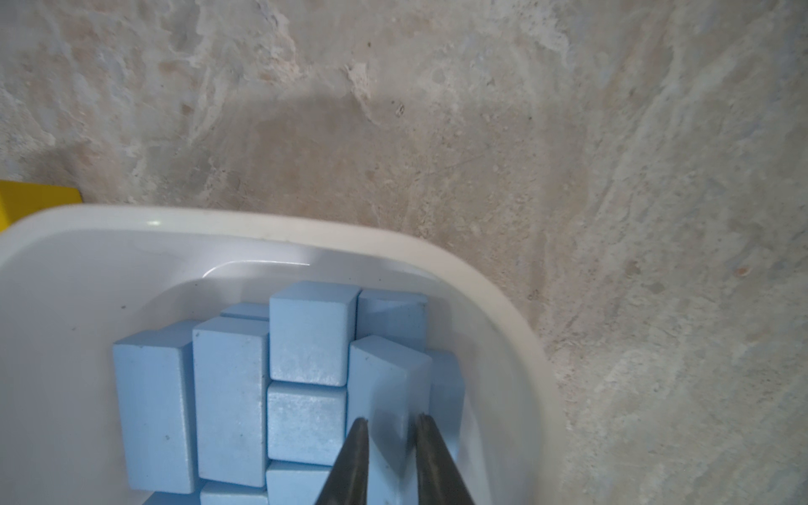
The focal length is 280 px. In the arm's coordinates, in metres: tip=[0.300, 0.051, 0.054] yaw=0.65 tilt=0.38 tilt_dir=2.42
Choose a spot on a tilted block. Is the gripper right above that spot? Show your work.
Tilted block: at (384, 371)
Where the gripper would land: (393, 429)
Error right in the image: about -0.004 m
Error up in the image: about 0.018 m
Image right, in the arm's axes = (cos(yaw), sin(yaw)) = (cos(0.65), sin(0.65)) = (0.796, 0.605)
Image up, in the arm's axes = (-sin(yaw), cos(yaw)) = (-0.605, 0.796)
Move = error right * image right + error up * image up = -0.004 * (0.796, 0.605) + 0.018 * (-0.605, 0.796) = (-0.014, 0.012) m
Target = tip + move = (0.300, 0.051) + (-0.014, 0.012) = (0.286, 0.063) m
Distance to move = sqrt((-0.014)^2 + 0.012^2) = 0.018 m
Lined up (within 0.02 m)? 0.018 < 0.02, so yes
